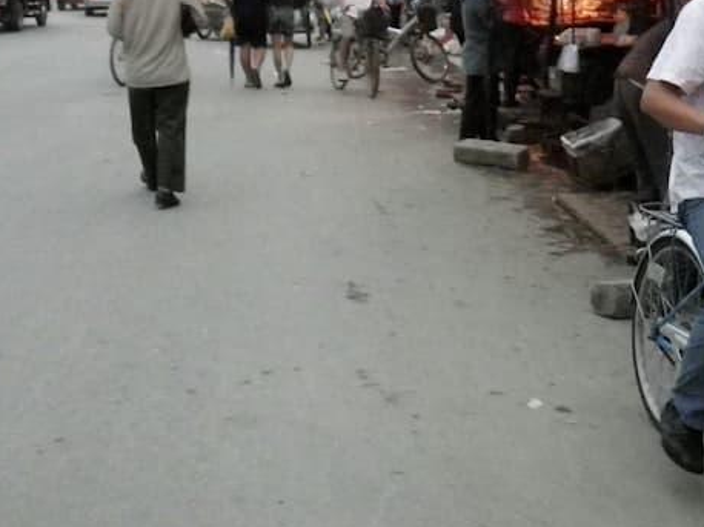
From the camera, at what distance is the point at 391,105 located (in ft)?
50.3

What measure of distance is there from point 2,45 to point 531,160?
1774cm

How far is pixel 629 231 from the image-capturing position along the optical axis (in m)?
7.64

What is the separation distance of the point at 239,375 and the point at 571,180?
5.29 meters

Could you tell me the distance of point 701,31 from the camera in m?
3.67

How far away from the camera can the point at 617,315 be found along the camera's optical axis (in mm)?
6013

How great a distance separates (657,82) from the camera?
370 cm

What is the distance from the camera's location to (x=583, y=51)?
11.0m

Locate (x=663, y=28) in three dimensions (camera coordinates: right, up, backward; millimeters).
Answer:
(1727, 1301, -7060)

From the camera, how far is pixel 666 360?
14.3 feet

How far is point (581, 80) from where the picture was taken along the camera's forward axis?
11.2 metres

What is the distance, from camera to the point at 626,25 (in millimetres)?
11047

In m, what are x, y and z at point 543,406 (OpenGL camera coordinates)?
(0.70, -0.52, -4.79)

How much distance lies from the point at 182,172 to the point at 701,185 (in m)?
5.49

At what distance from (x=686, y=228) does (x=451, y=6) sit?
10.9 metres

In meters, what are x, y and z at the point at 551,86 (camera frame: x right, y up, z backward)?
(1.93, 1.71, -12.42)
